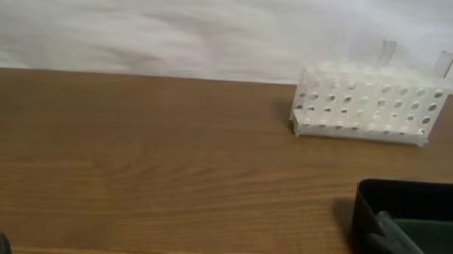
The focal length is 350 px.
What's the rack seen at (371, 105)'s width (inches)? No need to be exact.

4 in

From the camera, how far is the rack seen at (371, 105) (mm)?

458 mm

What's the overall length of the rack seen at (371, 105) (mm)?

186 mm

